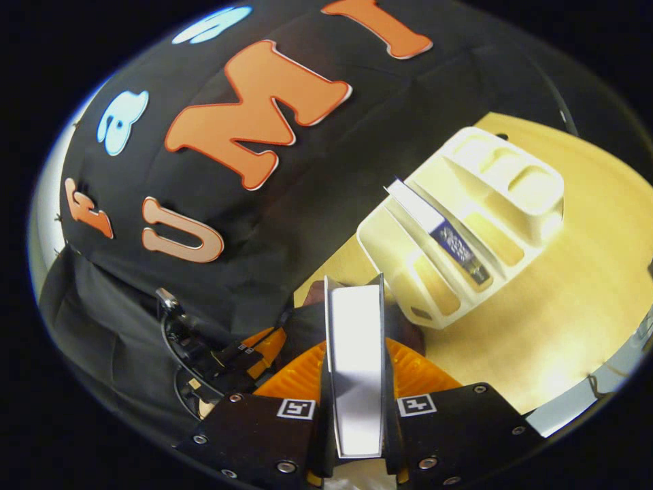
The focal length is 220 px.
Q: Which one is more in the foreground, the point at (x=355, y=397) or the point at (x=371, y=256)? Format: JSON
A: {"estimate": "point at (x=355, y=397)"}
Q: How much distance separates the camera from the point at (x=470, y=144)? [mm] Format: JSON
A: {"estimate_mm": 314}
Q: Out of the point at (x=522, y=316) and the point at (x=471, y=314), which one is the farther away? Format: JSON
A: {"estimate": "point at (x=471, y=314)"}
